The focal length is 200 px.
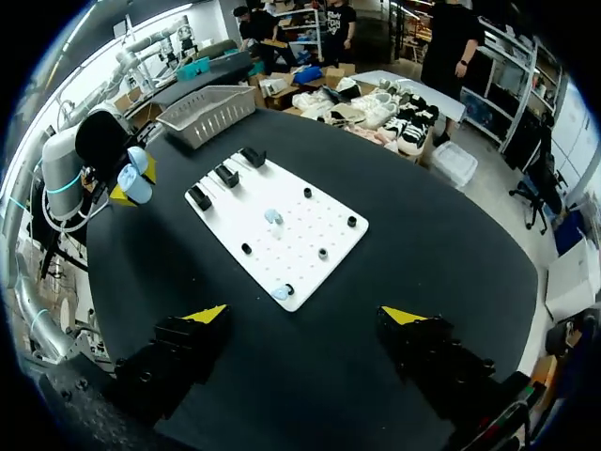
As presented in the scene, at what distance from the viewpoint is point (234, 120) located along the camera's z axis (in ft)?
1.513

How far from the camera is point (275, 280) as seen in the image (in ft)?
0.778

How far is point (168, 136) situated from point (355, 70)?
1.783 meters

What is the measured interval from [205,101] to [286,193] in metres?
0.659

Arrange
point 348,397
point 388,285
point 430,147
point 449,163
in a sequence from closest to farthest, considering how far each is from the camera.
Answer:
point 348,397, point 388,285, point 449,163, point 430,147

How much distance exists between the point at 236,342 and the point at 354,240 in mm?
201

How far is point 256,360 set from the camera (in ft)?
0.650

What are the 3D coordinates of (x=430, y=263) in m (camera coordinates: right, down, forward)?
(0.175, 0.038, 0.234)

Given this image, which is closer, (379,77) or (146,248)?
(146,248)

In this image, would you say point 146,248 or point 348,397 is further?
point 146,248

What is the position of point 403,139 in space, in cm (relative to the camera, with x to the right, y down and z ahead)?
(39.9, -39.1, 66.3)

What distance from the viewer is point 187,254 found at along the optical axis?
0.276 metres

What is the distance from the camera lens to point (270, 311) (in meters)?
0.227

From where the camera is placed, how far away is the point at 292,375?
0.614 feet

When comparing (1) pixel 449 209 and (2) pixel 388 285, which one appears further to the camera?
(1) pixel 449 209

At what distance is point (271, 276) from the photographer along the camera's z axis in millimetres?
240

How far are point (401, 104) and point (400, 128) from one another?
13.36 inches

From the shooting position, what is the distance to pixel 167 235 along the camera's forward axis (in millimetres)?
298

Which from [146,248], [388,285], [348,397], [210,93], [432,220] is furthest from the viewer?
[210,93]

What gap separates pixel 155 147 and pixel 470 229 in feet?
2.939

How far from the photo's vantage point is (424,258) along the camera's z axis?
0.782ft

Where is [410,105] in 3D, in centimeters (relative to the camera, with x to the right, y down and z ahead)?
(58.0, -71.2, 79.5)

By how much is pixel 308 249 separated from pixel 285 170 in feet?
0.503
